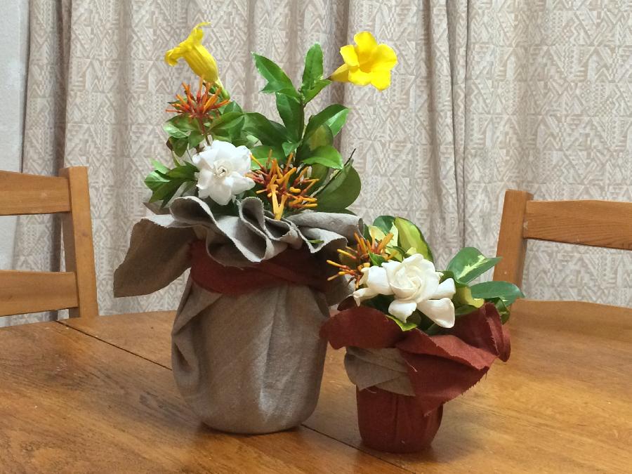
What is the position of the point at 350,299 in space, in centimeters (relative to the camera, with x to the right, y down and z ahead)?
(3, 6, 71)

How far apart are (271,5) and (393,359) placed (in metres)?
1.72

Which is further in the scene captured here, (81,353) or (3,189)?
(3,189)

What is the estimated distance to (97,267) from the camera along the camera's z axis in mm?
2188

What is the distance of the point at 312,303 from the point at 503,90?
1.63 meters

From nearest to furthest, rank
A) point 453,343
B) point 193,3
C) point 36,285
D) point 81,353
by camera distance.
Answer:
point 453,343 < point 81,353 < point 36,285 < point 193,3

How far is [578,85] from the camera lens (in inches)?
83.6

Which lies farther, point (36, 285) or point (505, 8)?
point (505, 8)

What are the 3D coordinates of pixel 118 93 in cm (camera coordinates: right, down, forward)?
(-55, -40, 218)

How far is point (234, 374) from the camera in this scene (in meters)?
0.71

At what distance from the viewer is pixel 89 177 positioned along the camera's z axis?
214cm

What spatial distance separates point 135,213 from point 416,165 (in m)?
0.81

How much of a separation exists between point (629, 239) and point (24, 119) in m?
1.59

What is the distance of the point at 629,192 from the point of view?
2.12 metres

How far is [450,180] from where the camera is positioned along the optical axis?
2191mm

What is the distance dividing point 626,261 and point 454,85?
680 millimetres

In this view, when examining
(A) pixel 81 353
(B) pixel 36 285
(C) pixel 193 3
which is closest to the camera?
(A) pixel 81 353

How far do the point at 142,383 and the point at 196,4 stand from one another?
57.9 inches

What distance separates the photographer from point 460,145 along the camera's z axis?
2.20 metres

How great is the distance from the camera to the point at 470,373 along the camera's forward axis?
2.15 ft

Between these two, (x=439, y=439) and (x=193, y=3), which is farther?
(x=193, y=3)

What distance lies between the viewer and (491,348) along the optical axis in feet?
2.20

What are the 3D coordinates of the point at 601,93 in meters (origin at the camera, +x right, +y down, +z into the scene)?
(0.77, -0.39, 2.11)
